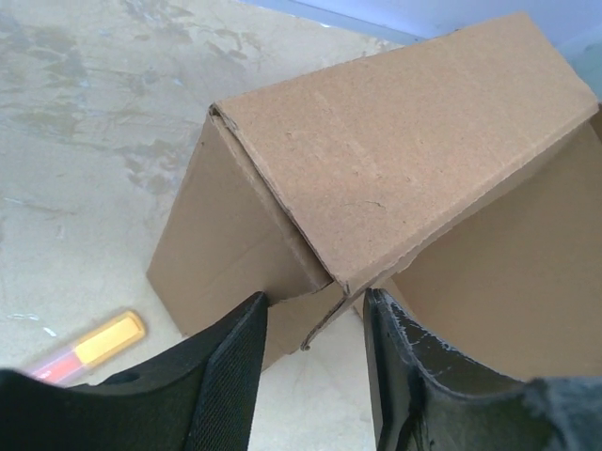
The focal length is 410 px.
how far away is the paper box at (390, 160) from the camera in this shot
141 mm.
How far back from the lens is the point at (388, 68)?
158 mm.
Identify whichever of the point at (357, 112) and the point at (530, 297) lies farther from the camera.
The point at (530, 297).
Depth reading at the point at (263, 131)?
131 mm.
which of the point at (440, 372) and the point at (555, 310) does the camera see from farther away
The point at (555, 310).
